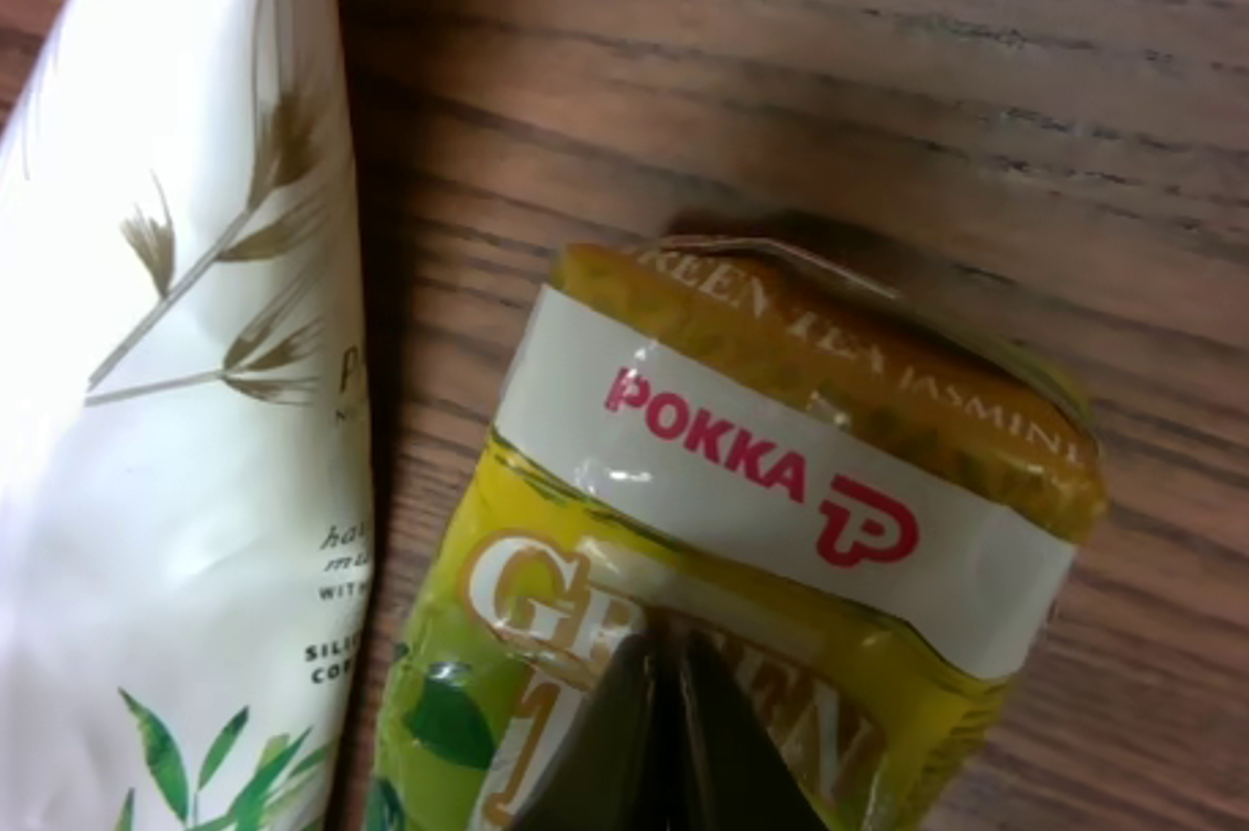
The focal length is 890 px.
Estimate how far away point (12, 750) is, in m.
0.100
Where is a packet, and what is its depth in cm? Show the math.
Pixel: (791, 477)
Edges: (462, 503), (991, 719)
Size in the image = √((991 - 462)² + (719 - 503)²) = 571 px
True size ≈ 5.9 cm
Depth = focal length · true size / size in the image = 890 · 5.9 / 571 = 9.2 cm
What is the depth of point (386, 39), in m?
0.119
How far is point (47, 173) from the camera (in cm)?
7.6
